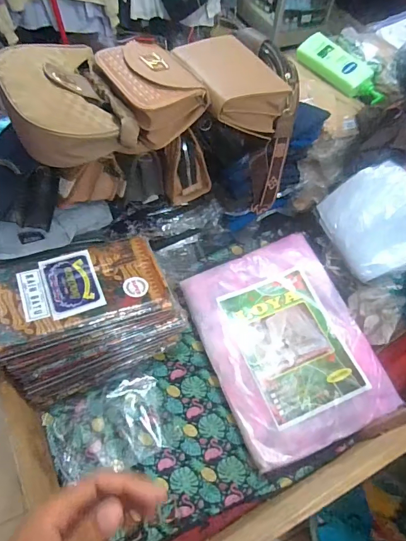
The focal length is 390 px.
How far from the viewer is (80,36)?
198.1cm

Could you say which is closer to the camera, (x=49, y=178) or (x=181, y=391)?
(x=49, y=178)

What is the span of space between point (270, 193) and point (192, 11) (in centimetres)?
173.1

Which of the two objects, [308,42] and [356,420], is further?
[308,42]

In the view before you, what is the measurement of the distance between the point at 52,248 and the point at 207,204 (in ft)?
1.092

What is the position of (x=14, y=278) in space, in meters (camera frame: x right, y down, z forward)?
(-0.343, 0.014, 0.700)

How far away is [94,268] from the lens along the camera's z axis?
2.424 feet

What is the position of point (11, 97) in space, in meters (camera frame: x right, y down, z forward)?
(-0.286, -0.259, 0.566)

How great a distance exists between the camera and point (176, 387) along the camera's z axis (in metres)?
0.838

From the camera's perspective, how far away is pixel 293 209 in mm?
904

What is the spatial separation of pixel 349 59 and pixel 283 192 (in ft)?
1.157

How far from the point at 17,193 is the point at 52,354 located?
0.945 ft

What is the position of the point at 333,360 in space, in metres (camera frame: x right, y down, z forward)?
(0.272, 0.187, 0.819)

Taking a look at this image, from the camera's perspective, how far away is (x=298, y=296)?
34.55 inches

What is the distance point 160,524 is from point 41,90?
75.4 centimetres

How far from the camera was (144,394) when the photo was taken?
2.694 ft

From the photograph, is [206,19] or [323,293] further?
[206,19]

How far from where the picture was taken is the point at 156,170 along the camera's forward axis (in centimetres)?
73.4

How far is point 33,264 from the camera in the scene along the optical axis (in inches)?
29.26

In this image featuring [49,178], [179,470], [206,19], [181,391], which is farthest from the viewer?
[206,19]

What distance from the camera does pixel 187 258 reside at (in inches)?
36.26

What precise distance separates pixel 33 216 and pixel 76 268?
0.121m

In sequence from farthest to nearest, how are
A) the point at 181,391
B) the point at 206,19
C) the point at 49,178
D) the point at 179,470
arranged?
the point at 206,19 > the point at 181,391 > the point at 179,470 > the point at 49,178
